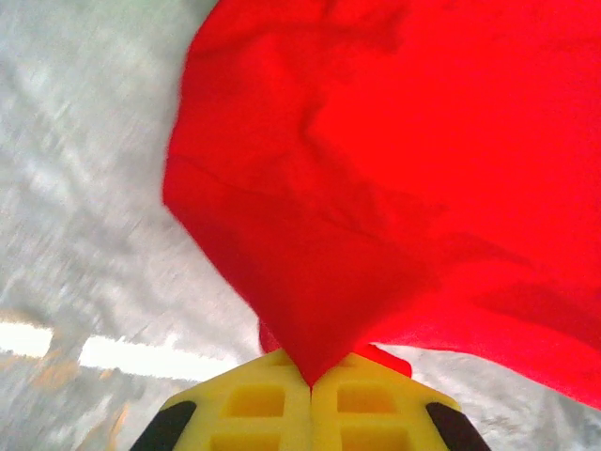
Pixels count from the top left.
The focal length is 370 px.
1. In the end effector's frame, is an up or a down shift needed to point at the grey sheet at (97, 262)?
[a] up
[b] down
[b] down
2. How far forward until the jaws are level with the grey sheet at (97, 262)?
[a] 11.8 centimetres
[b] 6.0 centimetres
[a] 11.8 centimetres
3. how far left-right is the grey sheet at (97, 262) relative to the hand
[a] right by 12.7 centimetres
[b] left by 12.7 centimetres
[b] left by 12.7 centimetres
